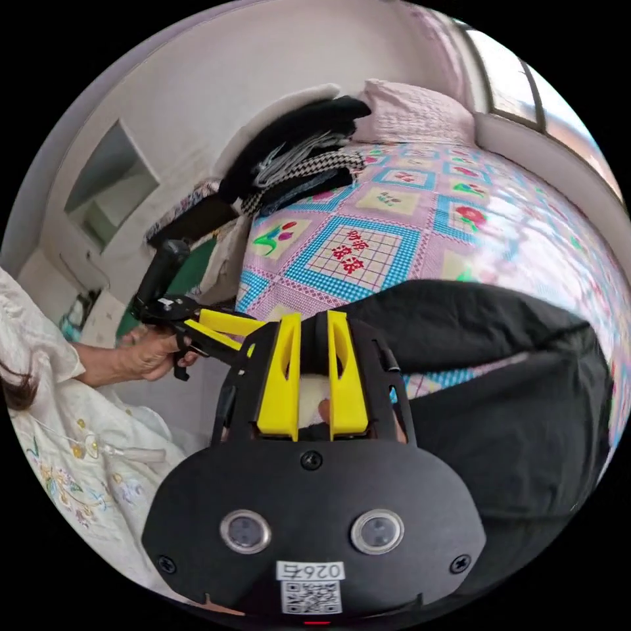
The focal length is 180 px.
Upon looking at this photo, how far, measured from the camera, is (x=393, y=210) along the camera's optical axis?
24.87 inches

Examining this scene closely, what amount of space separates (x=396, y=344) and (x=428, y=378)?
0.306 feet

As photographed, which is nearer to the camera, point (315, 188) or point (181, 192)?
point (315, 188)

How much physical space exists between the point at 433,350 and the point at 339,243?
17.81 inches

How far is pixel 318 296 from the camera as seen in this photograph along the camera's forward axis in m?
0.50

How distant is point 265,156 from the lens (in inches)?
25.23

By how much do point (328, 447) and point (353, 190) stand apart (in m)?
1.05

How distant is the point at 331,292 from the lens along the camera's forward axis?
1.620ft

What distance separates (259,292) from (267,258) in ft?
0.57

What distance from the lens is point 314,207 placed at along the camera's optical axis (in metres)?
0.80

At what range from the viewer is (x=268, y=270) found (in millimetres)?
625

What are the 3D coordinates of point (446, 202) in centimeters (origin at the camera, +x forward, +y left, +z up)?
(59.6, -57.1, 51.3)

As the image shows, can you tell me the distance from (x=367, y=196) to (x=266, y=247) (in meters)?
0.53

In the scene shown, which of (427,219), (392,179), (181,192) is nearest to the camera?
(427,219)

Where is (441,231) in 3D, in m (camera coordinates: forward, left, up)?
(0.513, -0.432, 0.304)

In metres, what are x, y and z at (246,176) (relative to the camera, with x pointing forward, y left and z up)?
(0.712, 0.352, 0.704)

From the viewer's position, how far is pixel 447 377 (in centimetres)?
29.0

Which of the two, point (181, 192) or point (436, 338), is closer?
point (436, 338)

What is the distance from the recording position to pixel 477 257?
1.386 ft

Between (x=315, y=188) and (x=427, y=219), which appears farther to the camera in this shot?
(x=315, y=188)

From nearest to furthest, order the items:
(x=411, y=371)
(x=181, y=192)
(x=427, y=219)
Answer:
1. (x=411, y=371)
2. (x=427, y=219)
3. (x=181, y=192)

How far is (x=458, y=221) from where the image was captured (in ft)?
1.70

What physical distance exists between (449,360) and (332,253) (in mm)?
455
